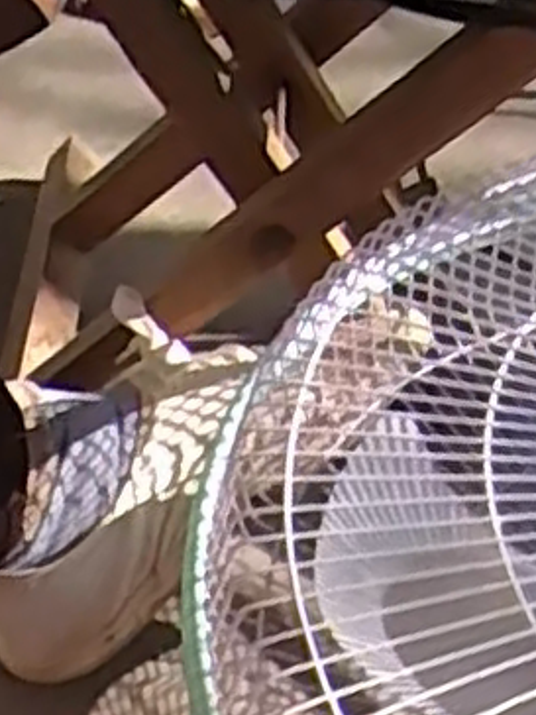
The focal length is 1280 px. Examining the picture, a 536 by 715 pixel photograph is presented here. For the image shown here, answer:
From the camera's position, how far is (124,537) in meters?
0.564

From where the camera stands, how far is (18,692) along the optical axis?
0.562 metres

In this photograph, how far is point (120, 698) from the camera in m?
0.578

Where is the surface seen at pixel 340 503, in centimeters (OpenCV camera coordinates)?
(2.5, 5.0, 44.0)

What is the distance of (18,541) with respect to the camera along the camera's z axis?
54.0cm

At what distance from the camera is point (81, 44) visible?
98.0 centimetres

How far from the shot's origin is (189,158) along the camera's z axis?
747 millimetres

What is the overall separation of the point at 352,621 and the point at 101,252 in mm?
440

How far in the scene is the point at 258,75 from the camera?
68.8 centimetres

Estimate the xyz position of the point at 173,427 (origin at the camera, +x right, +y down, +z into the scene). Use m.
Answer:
(-0.043, 0.032, 0.578)

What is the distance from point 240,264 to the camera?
1.979 feet

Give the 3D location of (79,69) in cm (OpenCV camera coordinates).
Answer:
(-14.2, -21.4, 96.2)

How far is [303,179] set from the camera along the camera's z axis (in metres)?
0.579

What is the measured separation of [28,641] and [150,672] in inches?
2.64
